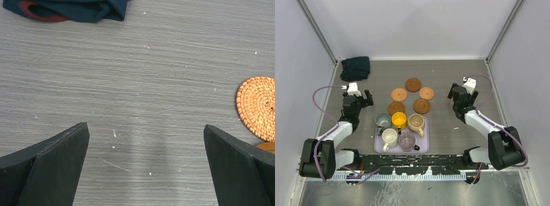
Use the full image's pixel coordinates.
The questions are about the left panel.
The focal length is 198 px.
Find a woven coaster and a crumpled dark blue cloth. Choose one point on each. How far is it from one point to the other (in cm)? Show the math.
Woven coaster: pixel (269, 109), depth: about 28.9 cm
Crumpled dark blue cloth: pixel (68, 1), depth: about 28.6 cm
Offset in the image plane: about 33.5 cm
Depth offset = 28.9 - 28.6 = 0.3 cm
Total distance = sqrt(offset in the image plane^2 + depth offset^2) = sqrt(33.5^2 + 0.3^2) = 33.5 cm
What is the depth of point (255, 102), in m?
0.290
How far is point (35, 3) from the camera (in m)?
0.282
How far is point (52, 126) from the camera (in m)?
0.245
